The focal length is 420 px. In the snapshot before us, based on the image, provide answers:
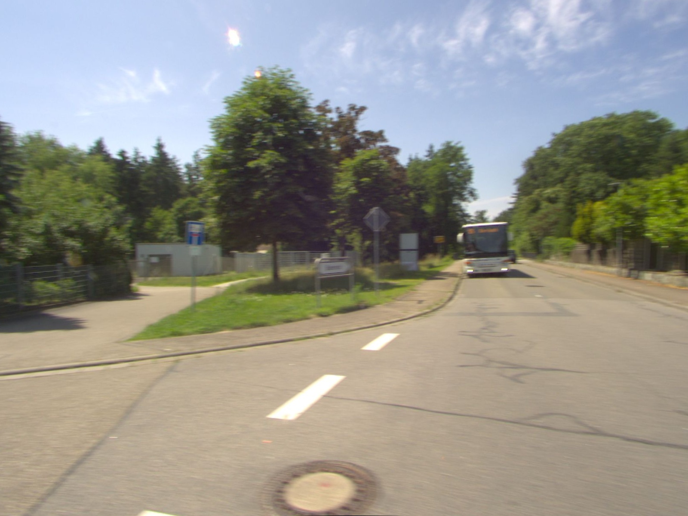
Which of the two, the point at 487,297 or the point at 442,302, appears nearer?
the point at 442,302

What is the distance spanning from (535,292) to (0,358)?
52.0ft

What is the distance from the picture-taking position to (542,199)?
6413 centimetres

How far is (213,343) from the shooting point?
7374 mm

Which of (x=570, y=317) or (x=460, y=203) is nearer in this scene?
(x=570, y=317)

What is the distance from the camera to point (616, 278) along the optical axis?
21.8 metres

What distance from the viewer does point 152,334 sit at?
8.44 metres

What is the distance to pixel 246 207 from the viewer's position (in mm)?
19037

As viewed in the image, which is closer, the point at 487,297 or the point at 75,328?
the point at 75,328

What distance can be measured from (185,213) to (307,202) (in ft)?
158

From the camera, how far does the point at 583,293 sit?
1572 cm

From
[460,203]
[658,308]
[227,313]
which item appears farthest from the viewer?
[460,203]

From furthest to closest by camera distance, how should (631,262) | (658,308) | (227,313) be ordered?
(631,262) > (658,308) > (227,313)

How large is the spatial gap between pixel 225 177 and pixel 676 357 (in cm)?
1687

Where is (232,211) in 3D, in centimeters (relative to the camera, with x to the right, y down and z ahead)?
(-472, -190, 1803)

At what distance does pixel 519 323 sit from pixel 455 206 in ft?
211

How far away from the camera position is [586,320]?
367 inches

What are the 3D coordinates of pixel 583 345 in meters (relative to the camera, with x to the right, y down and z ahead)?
(3.92, 1.37, 6.84)

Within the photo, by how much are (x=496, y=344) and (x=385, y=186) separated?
18.0m

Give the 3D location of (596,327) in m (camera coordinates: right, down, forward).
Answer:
(5.08, 1.35, 8.42)

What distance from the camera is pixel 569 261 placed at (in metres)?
35.5

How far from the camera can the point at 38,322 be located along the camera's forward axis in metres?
11.2

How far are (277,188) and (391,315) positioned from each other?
8.77 metres
